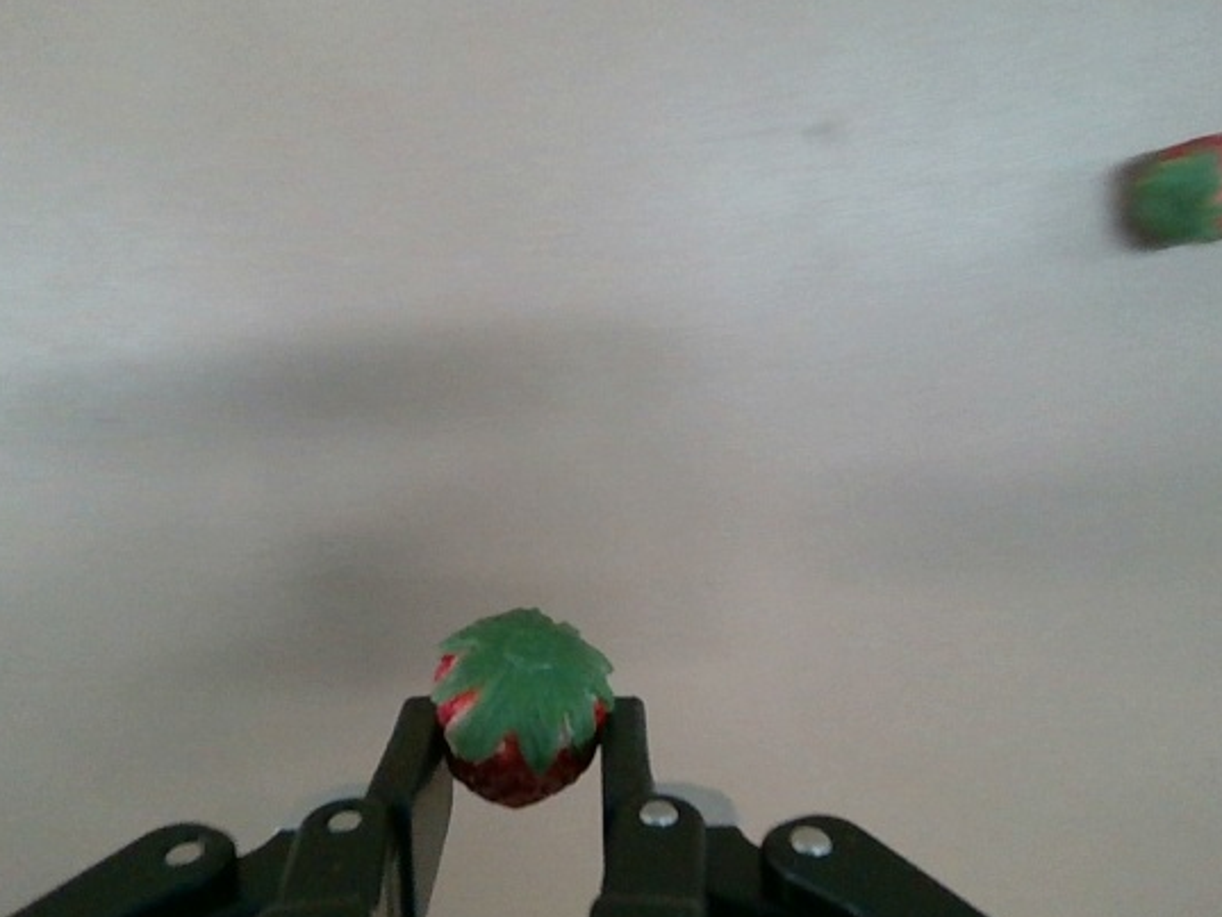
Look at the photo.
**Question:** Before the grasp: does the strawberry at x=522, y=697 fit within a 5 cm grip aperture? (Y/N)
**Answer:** Y

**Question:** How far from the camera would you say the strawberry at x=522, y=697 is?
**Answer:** Somewhere near 5.6 in.

